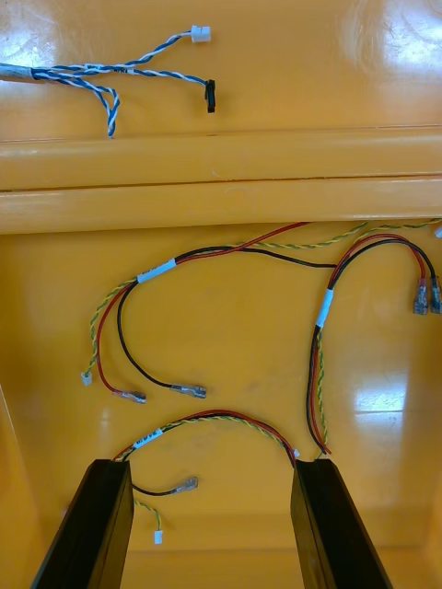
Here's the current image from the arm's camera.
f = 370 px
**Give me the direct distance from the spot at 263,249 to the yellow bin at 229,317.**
4.5 cm

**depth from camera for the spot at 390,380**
23.3 cm

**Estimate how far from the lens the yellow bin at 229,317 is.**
21.6 cm

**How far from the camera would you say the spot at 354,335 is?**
22.1 cm

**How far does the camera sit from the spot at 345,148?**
12.5 cm

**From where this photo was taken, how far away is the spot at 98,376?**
22.9 cm

